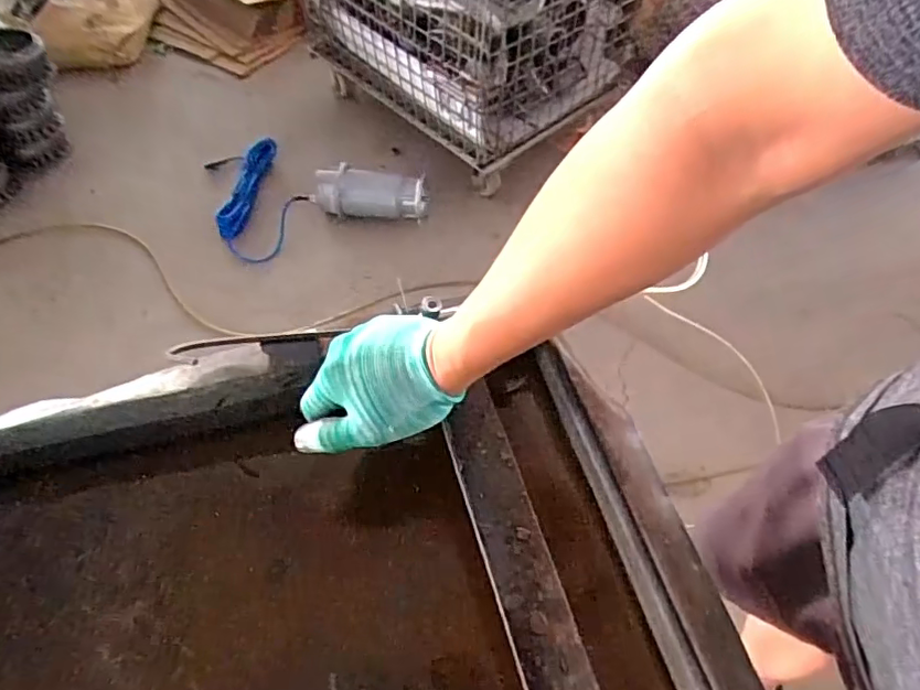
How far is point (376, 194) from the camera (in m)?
1.674
